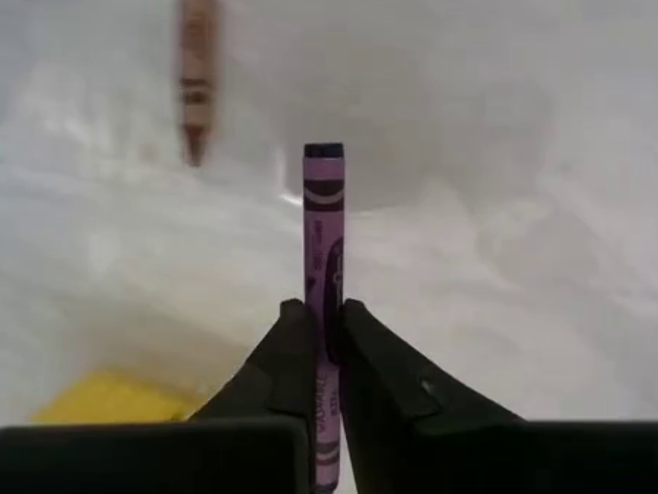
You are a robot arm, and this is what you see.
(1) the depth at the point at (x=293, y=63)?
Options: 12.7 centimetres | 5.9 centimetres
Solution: 12.7 centimetres
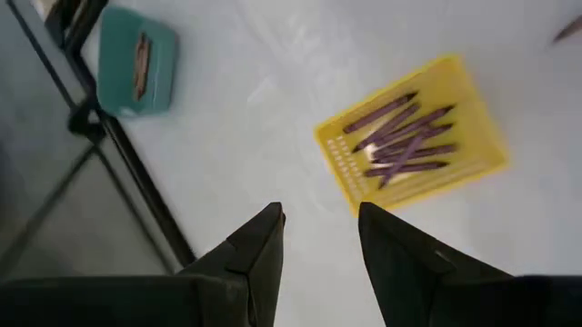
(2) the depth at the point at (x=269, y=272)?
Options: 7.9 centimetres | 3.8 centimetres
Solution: 7.9 centimetres
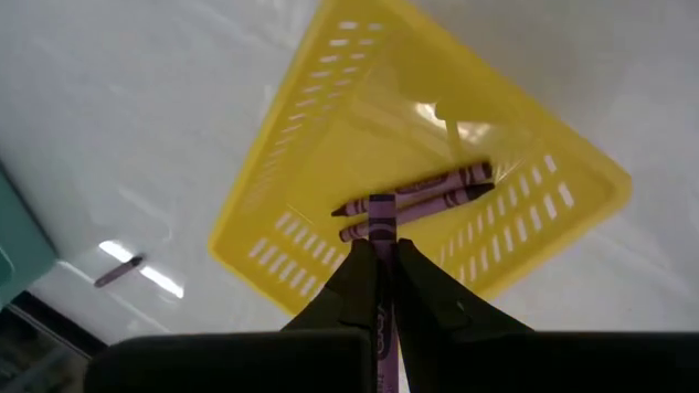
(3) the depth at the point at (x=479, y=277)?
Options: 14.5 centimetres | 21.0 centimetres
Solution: 14.5 centimetres
